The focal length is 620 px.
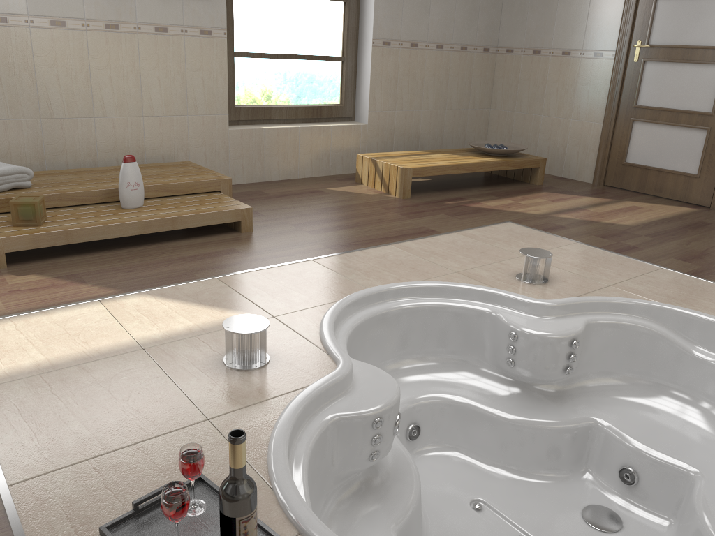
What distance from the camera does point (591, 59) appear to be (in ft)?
16.7

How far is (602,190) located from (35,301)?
4.21 metres

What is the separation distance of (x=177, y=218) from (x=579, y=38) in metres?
3.79

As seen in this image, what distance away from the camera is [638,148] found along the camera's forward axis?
494cm

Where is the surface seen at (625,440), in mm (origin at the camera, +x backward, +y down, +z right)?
(-2416, 672, 1045)

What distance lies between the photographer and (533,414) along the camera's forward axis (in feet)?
8.29

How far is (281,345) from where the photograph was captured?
2.14 m

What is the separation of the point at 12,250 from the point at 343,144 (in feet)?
9.46

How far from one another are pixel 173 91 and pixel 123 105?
0.34 metres

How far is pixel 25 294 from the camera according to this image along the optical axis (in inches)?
96.2

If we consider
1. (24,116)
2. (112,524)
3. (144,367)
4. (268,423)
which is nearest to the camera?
(112,524)

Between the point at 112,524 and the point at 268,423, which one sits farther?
the point at 268,423

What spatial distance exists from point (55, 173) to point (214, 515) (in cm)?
286

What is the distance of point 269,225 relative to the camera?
3566 mm

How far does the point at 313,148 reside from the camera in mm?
4878

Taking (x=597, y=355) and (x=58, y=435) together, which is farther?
(x=597, y=355)

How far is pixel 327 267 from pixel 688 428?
1663 mm

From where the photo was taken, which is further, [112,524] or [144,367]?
[144,367]

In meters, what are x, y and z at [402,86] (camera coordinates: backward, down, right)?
(-5.25, -1.54, 0.38)

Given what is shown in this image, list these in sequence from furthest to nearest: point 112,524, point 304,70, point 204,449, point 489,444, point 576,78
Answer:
point 576,78
point 304,70
point 489,444
point 204,449
point 112,524

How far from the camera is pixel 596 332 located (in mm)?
2639

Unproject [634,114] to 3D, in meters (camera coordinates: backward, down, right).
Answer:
(-4.90, -1.22, 2.19)

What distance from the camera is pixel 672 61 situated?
4599 millimetres
